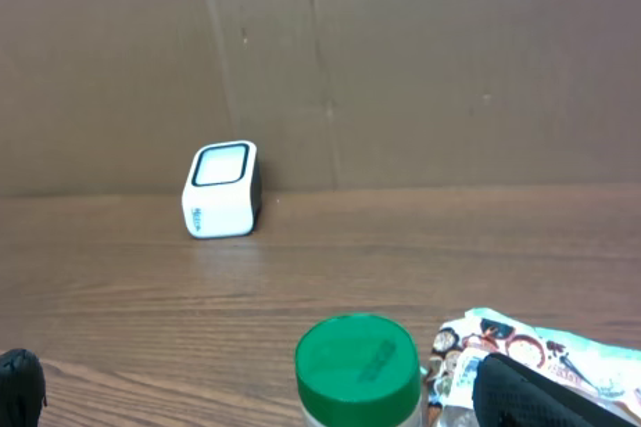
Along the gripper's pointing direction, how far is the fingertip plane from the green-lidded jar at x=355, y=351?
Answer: approximately 11.4 cm
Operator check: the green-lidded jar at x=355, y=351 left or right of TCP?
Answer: right
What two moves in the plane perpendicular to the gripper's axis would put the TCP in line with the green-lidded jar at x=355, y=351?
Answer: right by 5.0 cm, down by 9.7 cm
